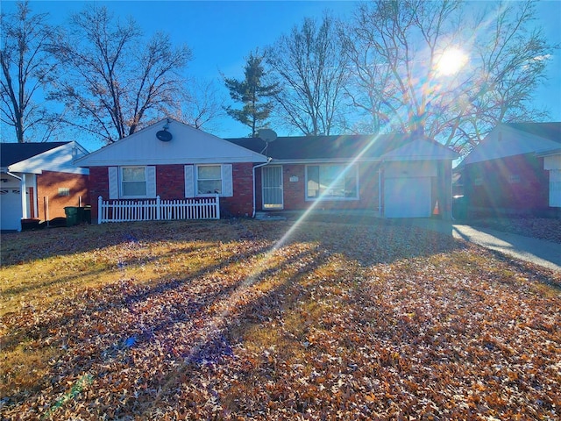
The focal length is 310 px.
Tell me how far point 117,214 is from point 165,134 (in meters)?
3.74

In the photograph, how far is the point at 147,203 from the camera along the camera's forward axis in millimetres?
12461

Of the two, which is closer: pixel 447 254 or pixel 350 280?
pixel 350 280

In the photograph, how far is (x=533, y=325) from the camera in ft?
12.2

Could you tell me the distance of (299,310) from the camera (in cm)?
411

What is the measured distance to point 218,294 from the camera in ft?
15.1

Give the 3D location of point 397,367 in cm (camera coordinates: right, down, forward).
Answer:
(109, 146, 286)

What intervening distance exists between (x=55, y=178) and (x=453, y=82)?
88.2ft

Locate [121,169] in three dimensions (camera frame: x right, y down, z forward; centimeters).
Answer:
(-668, -171, 1293)

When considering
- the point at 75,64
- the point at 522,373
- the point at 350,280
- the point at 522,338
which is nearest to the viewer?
the point at 522,373

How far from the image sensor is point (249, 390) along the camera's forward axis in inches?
101

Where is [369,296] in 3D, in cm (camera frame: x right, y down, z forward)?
(133, 128, 460)

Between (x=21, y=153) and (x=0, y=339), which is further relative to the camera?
(x=21, y=153)

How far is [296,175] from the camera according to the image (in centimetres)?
1460

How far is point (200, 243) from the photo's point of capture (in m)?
8.09

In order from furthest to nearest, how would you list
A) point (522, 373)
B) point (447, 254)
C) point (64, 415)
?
point (447, 254), point (522, 373), point (64, 415)

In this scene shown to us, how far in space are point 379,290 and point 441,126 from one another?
79.1ft

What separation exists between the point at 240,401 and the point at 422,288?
12.1 ft

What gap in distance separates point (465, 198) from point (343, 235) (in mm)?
7539

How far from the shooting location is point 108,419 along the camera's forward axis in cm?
226

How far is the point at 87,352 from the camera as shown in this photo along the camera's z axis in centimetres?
304

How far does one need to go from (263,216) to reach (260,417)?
37.0ft

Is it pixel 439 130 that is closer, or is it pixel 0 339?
pixel 0 339
